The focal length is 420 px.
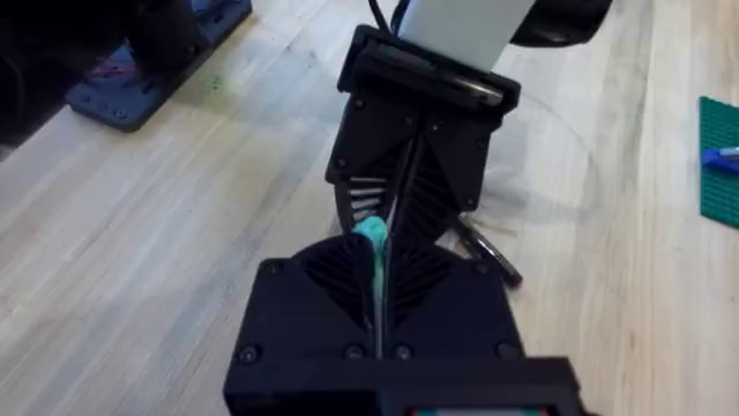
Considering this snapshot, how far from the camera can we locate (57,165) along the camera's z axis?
1.124 ft

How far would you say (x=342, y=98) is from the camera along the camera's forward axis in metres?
0.411

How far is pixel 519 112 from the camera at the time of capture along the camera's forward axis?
1.394ft

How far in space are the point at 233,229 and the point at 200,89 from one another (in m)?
0.155

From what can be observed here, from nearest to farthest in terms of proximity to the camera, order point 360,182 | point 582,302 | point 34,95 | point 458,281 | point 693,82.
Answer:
point 458,281, point 360,182, point 582,302, point 693,82, point 34,95

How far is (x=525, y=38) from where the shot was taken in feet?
0.833

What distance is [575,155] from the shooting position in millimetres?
403

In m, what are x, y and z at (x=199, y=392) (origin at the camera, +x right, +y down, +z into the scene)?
(-0.112, 0.122, 0.270)

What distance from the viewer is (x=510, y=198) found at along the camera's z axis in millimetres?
370

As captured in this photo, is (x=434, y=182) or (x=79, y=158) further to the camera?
(x=79, y=158)

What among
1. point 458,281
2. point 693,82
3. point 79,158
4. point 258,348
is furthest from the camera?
point 693,82

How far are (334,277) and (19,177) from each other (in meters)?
0.326

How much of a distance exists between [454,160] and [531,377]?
0.510ft

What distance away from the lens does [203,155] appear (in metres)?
0.362

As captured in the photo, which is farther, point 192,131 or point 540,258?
point 192,131

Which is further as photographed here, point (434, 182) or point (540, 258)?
point (540, 258)

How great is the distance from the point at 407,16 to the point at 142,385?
0.902 ft

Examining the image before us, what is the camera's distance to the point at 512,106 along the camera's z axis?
242 mm

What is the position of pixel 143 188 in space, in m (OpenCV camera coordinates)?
(-0.186, -0.010, 0.340)

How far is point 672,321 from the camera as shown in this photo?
0.326 meters

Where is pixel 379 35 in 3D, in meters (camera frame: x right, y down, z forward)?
(0.003, -0.088, 0.224)

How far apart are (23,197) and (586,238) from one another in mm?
453

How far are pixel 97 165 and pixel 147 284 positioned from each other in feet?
0.390
